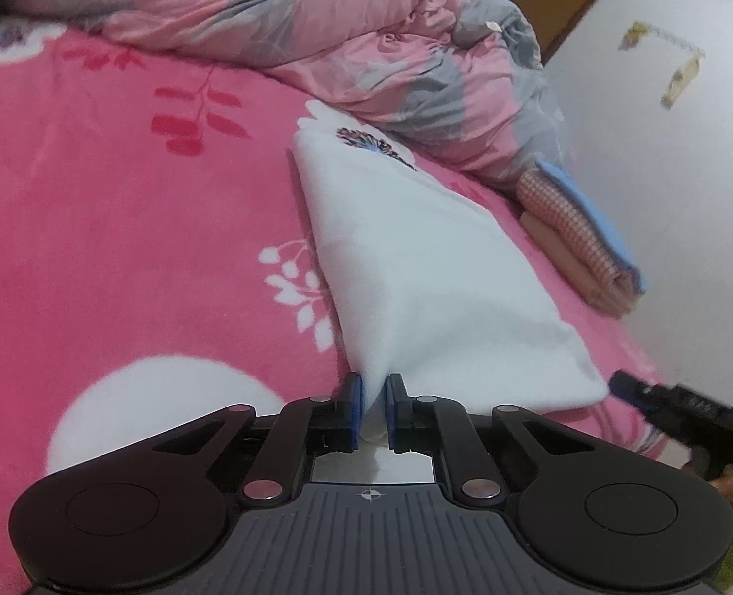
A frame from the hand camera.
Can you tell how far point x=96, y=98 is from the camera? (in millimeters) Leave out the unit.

215

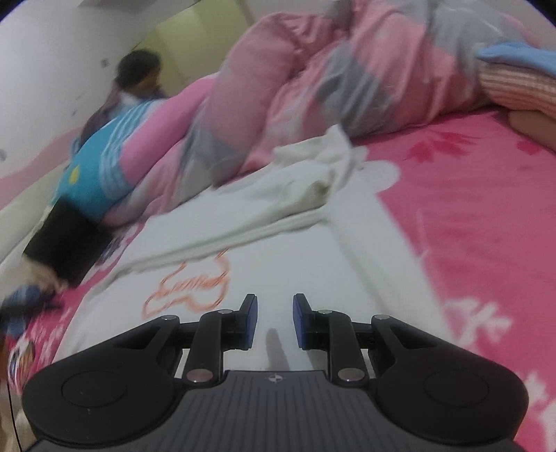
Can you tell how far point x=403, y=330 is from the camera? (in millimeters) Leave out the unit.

79

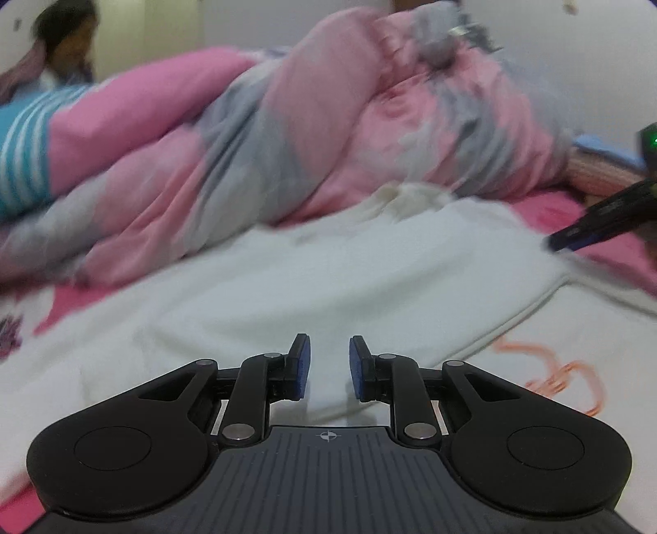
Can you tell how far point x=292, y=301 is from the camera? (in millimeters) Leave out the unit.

222

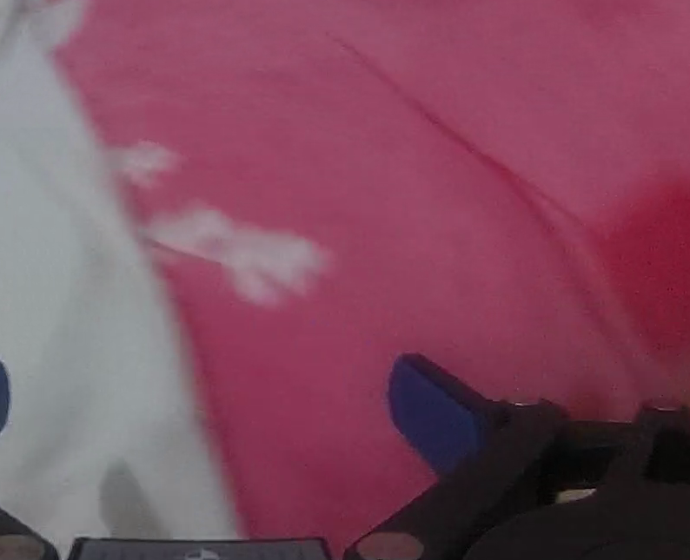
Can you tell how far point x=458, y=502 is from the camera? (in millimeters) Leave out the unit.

74

